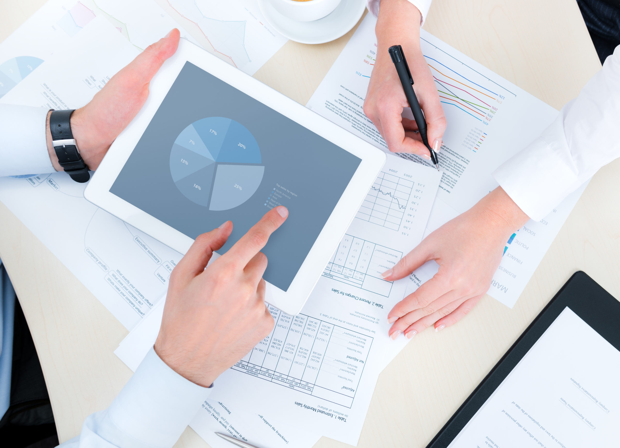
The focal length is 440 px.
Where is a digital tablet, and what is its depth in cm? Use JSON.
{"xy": [236, 170], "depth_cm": 39.1}
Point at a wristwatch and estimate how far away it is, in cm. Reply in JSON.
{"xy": [67, 145], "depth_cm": 42.2}
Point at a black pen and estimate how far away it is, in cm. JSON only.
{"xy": [412, 97], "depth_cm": 41.0}
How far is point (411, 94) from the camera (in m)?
0.409
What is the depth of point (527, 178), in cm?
40.8
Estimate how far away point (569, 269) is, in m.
0.419
